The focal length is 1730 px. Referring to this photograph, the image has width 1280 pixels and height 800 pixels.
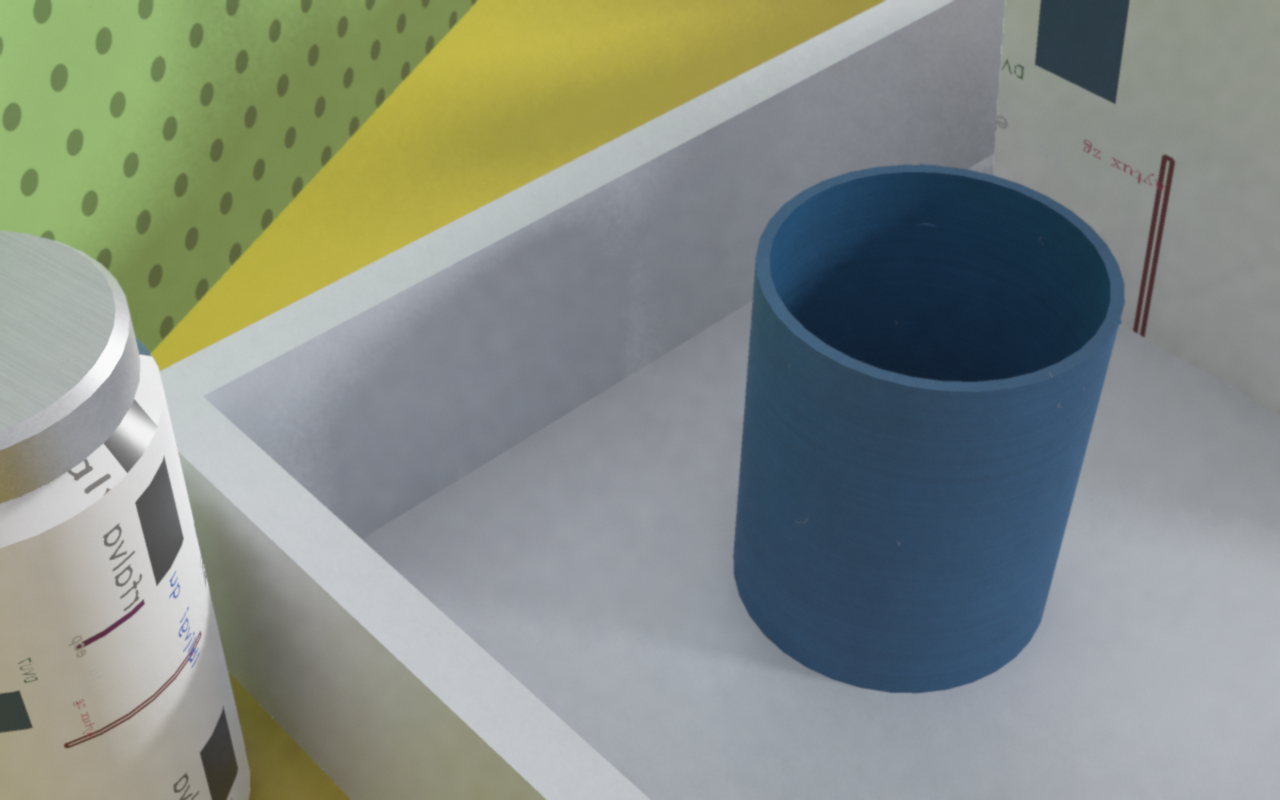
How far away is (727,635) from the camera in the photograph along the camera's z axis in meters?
0.431

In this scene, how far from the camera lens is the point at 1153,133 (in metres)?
0.467

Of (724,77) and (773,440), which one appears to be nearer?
(773,440)

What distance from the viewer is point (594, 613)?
435 mm

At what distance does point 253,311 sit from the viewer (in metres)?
0.526

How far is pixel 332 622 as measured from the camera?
350 mm

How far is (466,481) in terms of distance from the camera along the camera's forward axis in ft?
1.539

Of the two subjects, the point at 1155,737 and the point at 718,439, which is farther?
the point at 718,439

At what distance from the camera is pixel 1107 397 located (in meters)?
0.498

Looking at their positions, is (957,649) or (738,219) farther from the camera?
(738,219)

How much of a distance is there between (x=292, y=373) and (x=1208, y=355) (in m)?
0.265

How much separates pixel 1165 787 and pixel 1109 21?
19.7 cm

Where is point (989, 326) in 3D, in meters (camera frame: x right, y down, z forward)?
(0.087, -0.018, 0.432)

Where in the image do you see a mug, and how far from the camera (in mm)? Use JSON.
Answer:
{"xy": [905, 472], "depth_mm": 369}

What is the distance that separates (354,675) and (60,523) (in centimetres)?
8.3

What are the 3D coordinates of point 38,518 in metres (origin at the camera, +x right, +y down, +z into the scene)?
(-0.101, 0.020, 0.290)

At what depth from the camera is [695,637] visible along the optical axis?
0.430m

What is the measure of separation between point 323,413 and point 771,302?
11.6cm
